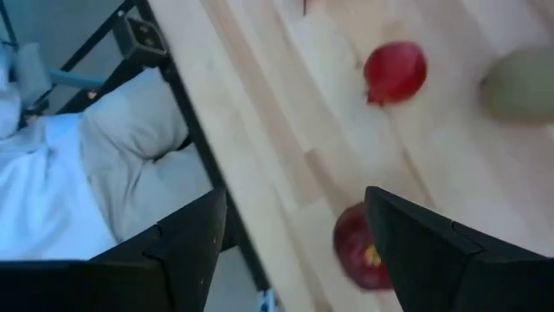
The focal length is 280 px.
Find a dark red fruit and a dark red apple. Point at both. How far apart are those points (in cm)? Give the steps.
Dark red fruit: at (395, 68), depth: about 20.7 cm
Dark red apple: at (364, 268), depth: about 18.9 cm
Offset across the image: about 14.2 cm
Depth offset = 20.7 - 18.9 = 1.8 cm
Total distance = sqrt(offset across the image^2 + depth offset^2) = sqrt(14.2^2 + 1.8^2) = 14.3 cm
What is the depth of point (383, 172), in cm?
25.4
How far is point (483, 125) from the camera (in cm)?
22.2
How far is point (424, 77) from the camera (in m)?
0.211
